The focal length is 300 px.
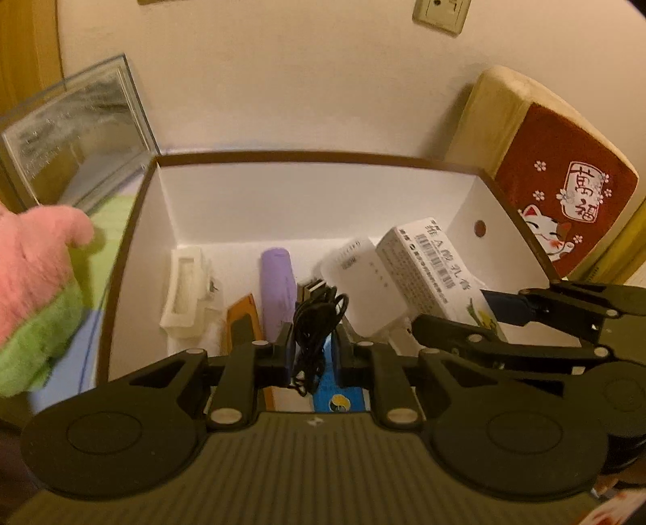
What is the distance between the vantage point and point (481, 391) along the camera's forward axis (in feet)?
0.21

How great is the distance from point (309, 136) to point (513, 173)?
311 mm

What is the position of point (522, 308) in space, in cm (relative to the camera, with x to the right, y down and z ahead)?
(12.3, 3.0, 14.6)

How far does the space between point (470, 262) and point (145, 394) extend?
0.36m

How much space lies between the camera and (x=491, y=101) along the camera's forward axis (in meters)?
0.31

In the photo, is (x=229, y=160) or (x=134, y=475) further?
(x=229, y=160)

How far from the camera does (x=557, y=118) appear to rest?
217 millimetres

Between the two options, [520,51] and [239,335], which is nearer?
[239,335]

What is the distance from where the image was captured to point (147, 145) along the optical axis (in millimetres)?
370

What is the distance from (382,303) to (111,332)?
0.20m

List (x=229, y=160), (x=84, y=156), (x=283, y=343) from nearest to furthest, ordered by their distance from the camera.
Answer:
(x=283, y=343) < (x=229, y=160) < (x=84, y=156)

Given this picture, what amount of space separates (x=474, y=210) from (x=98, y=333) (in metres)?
0.43

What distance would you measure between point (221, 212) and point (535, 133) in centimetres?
34.5

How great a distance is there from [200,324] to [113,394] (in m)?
0.19

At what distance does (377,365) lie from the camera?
0.09 meters

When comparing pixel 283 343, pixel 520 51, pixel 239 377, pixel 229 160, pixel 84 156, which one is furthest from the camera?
pixel 520 51

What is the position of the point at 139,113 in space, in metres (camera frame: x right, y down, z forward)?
(-0.250, -0.205, 0.340)

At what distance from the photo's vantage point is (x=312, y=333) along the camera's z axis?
0.15 metres

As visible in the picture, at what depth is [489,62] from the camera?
365 millimetres

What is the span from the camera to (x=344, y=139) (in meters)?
0.47

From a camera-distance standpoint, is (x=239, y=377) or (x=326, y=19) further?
(x=326, y=19)

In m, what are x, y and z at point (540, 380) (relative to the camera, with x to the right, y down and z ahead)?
(0.083, 0.045, 0.080)

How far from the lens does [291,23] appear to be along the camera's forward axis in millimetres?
313
